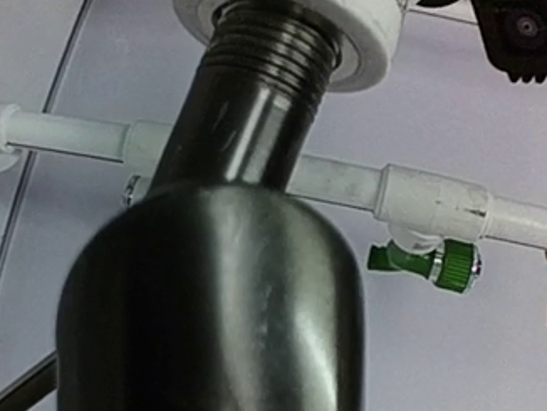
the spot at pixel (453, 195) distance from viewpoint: 12 in
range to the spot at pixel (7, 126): 13 in
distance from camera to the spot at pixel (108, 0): 33 in
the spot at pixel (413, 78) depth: 31 in
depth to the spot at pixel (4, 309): 26 in
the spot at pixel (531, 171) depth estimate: 29 in
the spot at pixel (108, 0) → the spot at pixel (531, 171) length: 26 in
